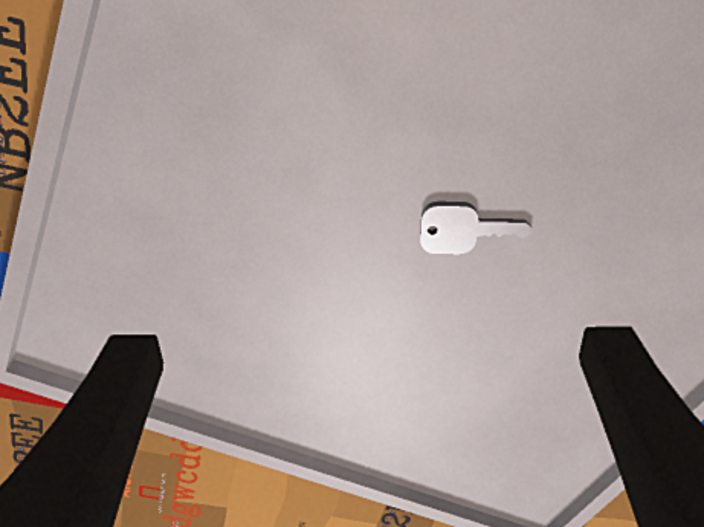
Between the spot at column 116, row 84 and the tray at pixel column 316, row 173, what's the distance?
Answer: About 7 cm, straight-line.
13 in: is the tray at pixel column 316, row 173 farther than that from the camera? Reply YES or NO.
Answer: NO
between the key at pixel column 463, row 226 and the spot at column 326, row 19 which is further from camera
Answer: The key at pixel column 463, row 226 is further.
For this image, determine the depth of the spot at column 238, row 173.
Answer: The spot at column 238, row 173 sits about 23 cm away.
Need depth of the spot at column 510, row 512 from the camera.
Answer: The camera is 34 cm from the spot at column 510, row 512.
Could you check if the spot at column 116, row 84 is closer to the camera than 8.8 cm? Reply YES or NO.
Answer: NO
